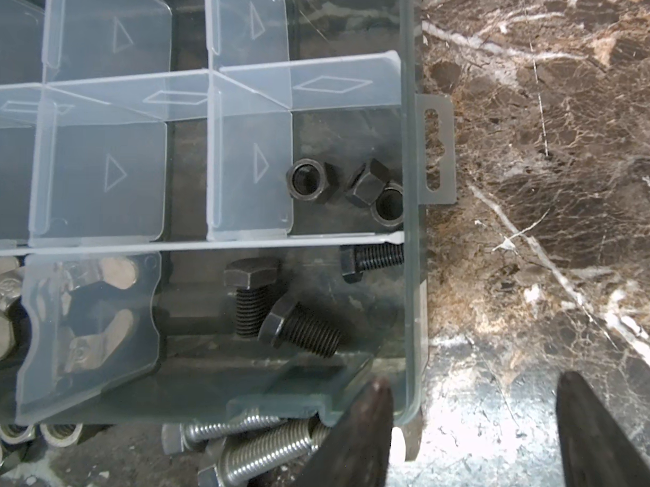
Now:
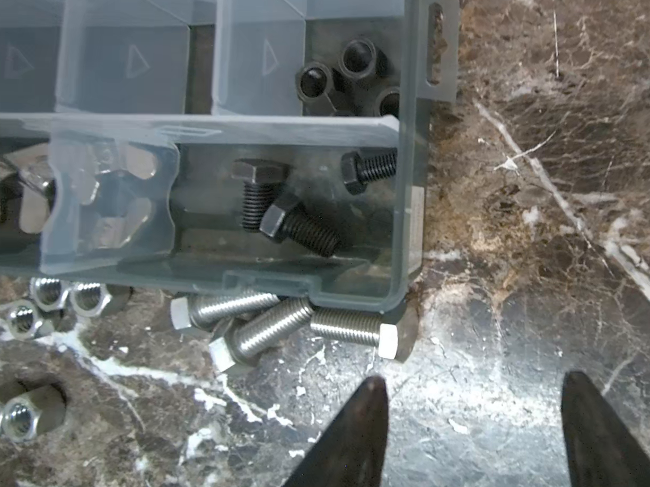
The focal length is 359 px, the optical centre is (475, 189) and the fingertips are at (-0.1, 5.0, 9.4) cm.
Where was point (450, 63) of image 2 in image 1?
[448, 165]
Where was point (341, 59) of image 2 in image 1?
[333, 154]
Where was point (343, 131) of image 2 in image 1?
[343, 240]
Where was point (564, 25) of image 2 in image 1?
[549, 106]
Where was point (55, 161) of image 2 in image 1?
[29, 295]
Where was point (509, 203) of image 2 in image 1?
[510, 283]
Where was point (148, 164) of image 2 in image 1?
[128, 272]
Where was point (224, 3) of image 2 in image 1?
[215, 124]
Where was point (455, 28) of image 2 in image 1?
[450, 131]
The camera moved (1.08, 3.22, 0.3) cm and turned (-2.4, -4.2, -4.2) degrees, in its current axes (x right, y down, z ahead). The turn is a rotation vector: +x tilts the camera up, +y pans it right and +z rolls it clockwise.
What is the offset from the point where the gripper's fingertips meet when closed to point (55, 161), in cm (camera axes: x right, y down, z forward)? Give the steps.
In image 1: (29, 295)
Lens distortion: small, but non-square pixels can throw off triangulation
Estimated depth ≈ 14.8 cm
Right of the camera = (x - centre x) * depth / focal length = (55 - 475) * 14.8 / 359 = -17.3 cm
Down from the camera = (y - centre y) * depth / focal length = (161 - 189) * 14.8 / 359 = -1.2 cm
From the fingertips = (right, down, depth) - fingertips = (-17.3, -1.2, 14.8) - (-0.1, 5.0, 9.4) = (-17.2, -6.2, 5.4) cm
Between the fingers? no
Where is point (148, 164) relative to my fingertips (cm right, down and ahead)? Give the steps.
In image 1: (128, 272)
Lens distortion: small, but non-square pixels can throw off triangulation
Estimated depth ≈ 18.5 cm
Right of the camera ≈ -17.0 cm
Down from the camera ≈ -1.2 cm
From the fingertips = (right, down, depth) - fingertips = (-17.0, -1.2, 18.5) - (-0.1, 5.0, 9.4) = (-16.9, -6.2, 9.1) cm
Between the fingers? no
